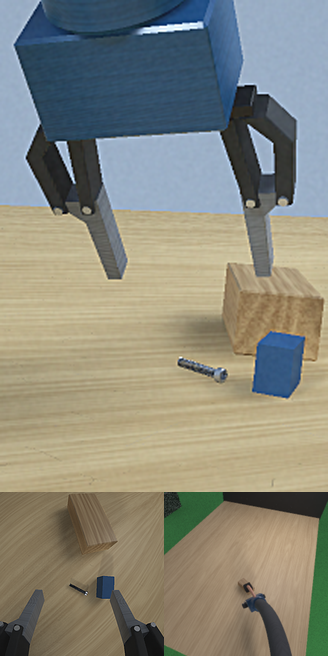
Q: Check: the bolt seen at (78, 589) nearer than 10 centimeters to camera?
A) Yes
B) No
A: B) No
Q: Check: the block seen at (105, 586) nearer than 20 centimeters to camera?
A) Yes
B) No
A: A) Yes
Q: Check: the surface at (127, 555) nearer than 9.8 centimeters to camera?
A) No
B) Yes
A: A) No
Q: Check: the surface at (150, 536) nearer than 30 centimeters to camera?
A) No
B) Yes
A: B) Yes
